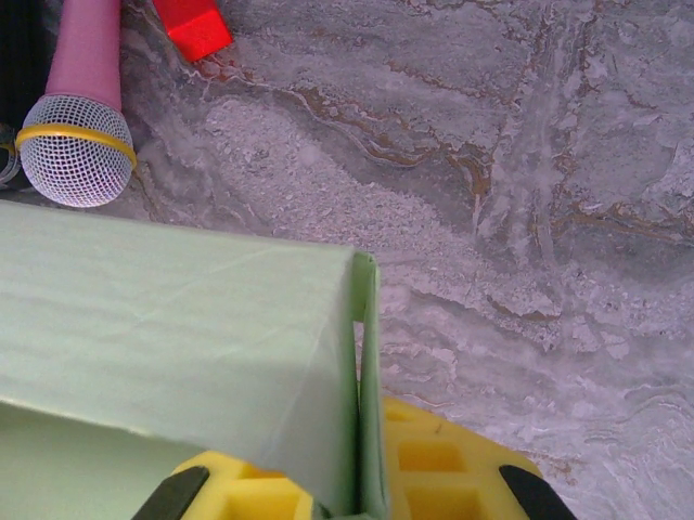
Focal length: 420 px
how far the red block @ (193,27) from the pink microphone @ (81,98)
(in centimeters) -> My estimate is 7 centimeters.
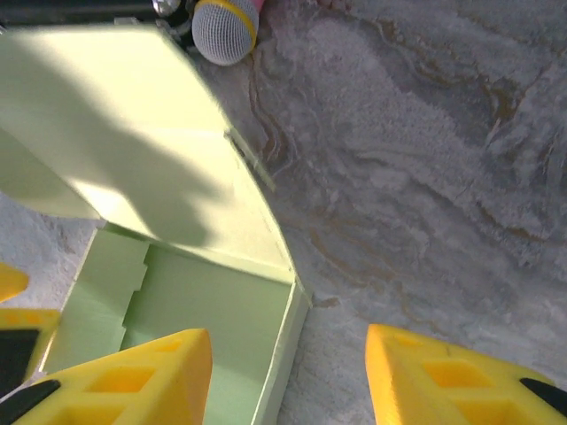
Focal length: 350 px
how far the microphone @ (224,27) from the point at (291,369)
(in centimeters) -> My estimate is 25 centimeters.
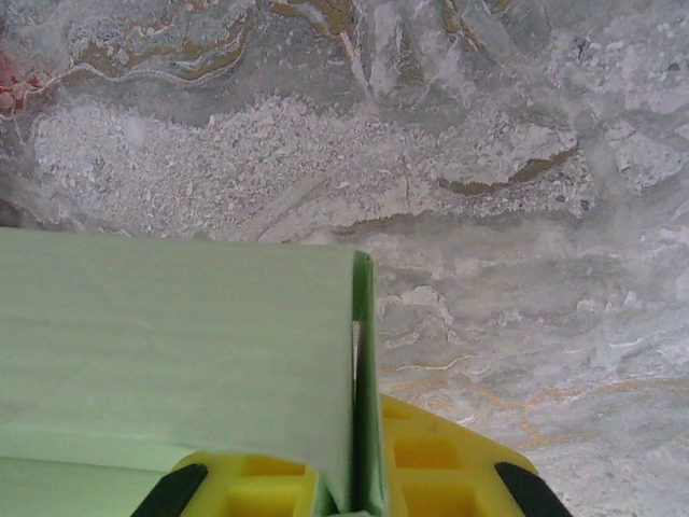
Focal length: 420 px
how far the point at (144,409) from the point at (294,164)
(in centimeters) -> My estimate is 10 centimeters.
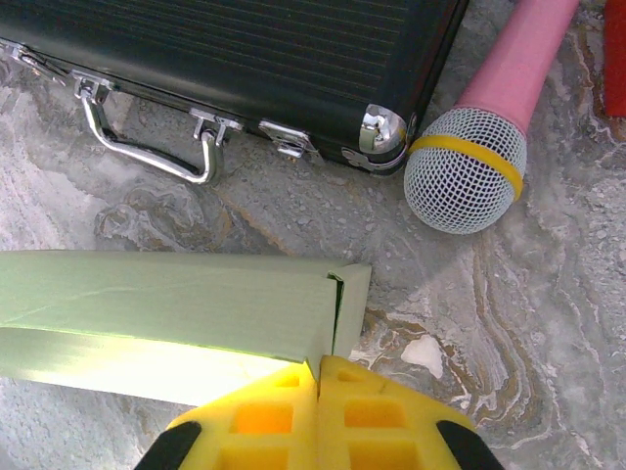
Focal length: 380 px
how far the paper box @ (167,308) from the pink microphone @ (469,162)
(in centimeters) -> My estimate is 12 centimeters.
